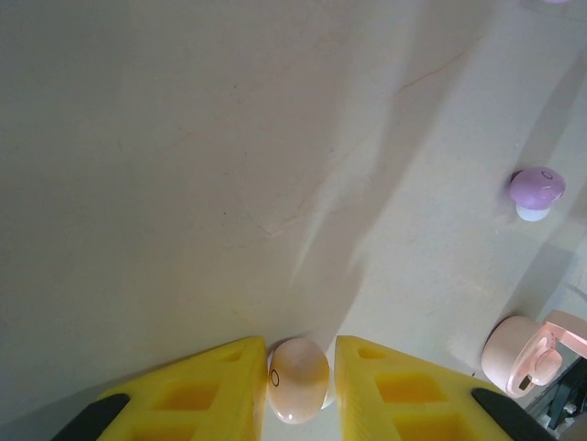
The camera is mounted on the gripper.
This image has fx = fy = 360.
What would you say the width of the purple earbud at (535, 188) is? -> about 0.016 m
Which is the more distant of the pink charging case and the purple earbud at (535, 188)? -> the pink charging case
